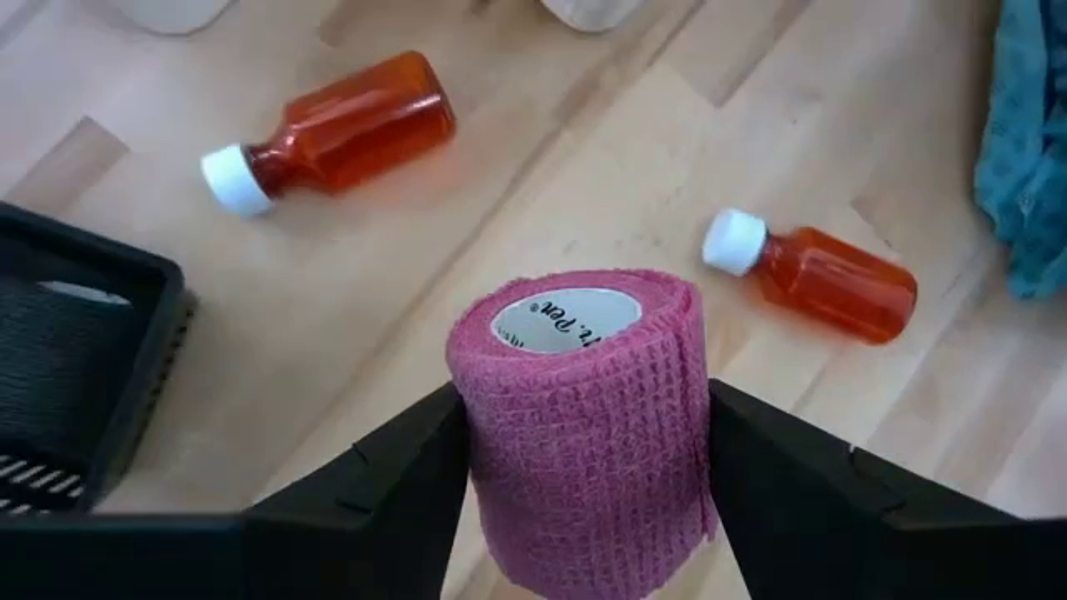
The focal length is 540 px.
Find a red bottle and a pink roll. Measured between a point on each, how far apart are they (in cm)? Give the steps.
Red bottle: at (827, 280), depth: about 26.7 cm
Pink roll: at (591, 469), depth: about 8.5 cm
Gap in the image plane: about 14.1 cm
Depth gap = 26.7 - 8.5 = 18.2 cm
Total distance = sqrt(gap in the image plane^2 + depth gap^2) = sqrt(14.1^2 + 18.2^2) = 23.0 cm
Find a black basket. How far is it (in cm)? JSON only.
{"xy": [50, 482], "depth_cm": 21.7}
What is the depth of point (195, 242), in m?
0.248
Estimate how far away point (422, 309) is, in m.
0.264
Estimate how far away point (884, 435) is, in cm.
29.9
